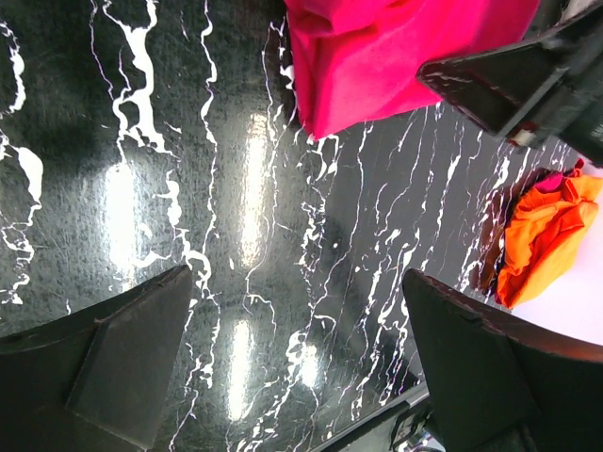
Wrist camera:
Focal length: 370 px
Query: What's the z-distance of point (294, 373) from the camera?
Result: 0.372 m
Query: Between point (218, 185) and point (493, 374), which is nearer the lens?
Result: point (493, 374)
Query: quick check: point (233, 63) or point (250, 261) closer to cam?
Result: point (233, 63)
Query: Say whether point (364, 111) sits closer to the lens than point (58, 371) does. Answer yes or no.
Result: no
Query: Estimate the distance that separates point (58, 371) and point (218, 185).
Result: 0.179 m
